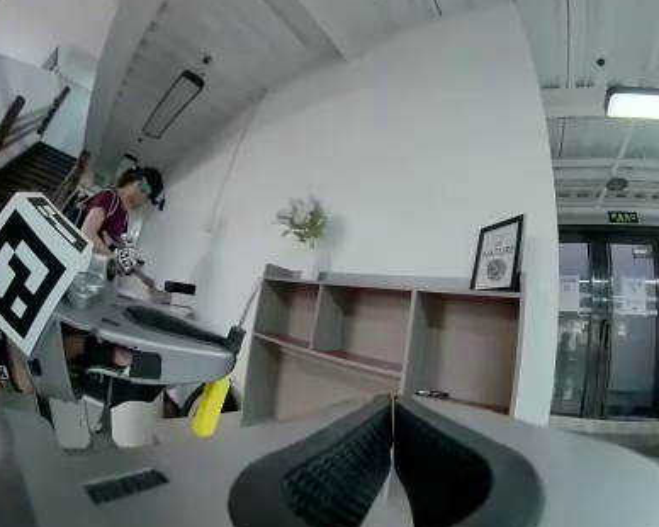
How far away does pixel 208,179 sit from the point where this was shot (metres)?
It's roughly 2.207m from the lens.
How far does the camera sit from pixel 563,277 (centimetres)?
About 229.3cm.
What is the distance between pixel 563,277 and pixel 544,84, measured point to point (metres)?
The distance is about 2.309m.
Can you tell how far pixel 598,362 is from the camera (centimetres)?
Roughly 179.5cm.
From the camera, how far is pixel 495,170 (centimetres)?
Maybe 67.6cm.
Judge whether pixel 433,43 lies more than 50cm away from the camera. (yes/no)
yes
